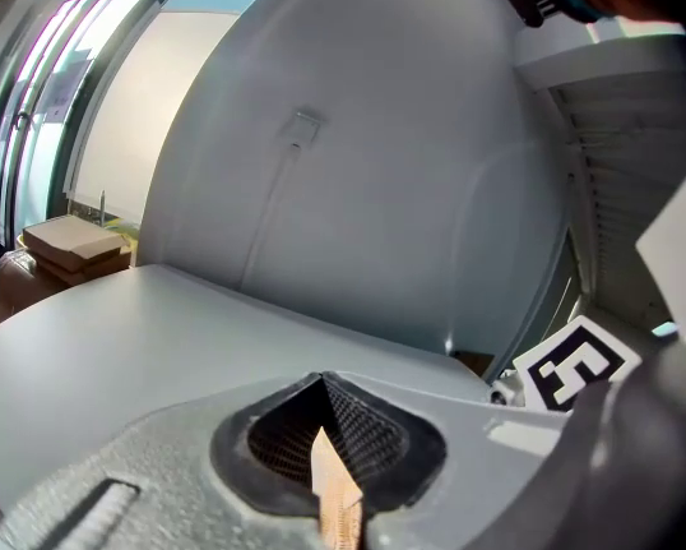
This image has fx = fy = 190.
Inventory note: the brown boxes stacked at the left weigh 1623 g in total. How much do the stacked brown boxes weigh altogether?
The stacked brown boxes weigh 1623 g in total.
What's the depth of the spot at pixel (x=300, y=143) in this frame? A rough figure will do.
483 millimetres
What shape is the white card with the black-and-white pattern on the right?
Roughly square, seen tilted
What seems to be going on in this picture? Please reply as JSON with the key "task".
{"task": "a gripper's wrist camera is looking over a mostly bare pale surface, with no clear task under way"}
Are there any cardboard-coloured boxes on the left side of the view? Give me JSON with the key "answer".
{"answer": "yes"}
